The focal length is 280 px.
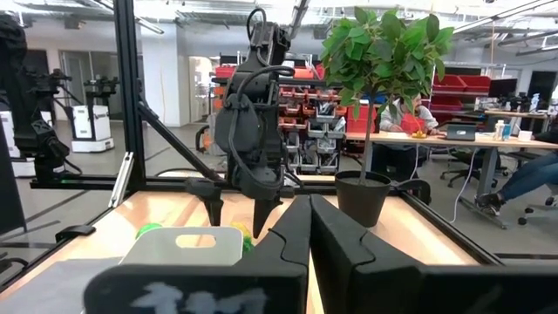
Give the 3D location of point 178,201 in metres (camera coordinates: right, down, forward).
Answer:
(-0.249, 0.105, 0.684)

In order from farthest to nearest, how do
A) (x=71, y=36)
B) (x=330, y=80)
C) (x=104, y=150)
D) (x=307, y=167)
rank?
(x=71, y=36), (x=104, y=150), (x=307, y=167), (x=330, y=80)

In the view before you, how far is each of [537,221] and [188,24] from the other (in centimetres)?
551.4

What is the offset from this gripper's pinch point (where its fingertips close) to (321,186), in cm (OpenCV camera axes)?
(10.5, 6.1, 68.5)

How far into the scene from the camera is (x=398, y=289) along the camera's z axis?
0.039 meters

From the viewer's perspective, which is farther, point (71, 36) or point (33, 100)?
point (71, 36)

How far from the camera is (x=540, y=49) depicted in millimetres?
4595

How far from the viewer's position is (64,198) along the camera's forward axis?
2.630 metres

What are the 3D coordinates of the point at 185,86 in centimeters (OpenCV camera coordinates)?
(-172.2, -129.0, 508.7)

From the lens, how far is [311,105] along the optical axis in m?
2.342

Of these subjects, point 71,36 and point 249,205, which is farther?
point 71,36

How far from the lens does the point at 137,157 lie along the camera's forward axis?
28.30 inches

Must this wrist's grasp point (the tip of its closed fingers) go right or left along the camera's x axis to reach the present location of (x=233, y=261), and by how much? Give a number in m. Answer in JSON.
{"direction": "left", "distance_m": 0.080}

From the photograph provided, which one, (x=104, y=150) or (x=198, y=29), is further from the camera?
(x=198, y=29)

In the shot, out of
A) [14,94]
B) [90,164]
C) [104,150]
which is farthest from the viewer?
[104,150]

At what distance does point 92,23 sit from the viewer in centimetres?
450.6

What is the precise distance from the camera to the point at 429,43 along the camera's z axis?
1.482ft

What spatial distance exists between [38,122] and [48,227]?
6.254 feet

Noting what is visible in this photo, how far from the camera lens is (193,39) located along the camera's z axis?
16.139ft

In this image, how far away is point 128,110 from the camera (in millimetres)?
689

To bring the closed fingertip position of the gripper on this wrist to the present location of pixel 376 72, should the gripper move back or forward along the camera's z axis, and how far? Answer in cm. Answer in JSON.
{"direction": "forward", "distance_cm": 35.4}

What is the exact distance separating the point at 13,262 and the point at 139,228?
0.593 feet

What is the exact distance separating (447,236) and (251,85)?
50.1cm

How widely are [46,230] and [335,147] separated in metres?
2.299

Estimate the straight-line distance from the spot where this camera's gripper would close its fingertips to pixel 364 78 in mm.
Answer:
433

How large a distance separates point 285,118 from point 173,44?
356.3 cm

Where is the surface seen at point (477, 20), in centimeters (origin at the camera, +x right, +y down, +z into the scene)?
(310.5, -216.6, 438.7)
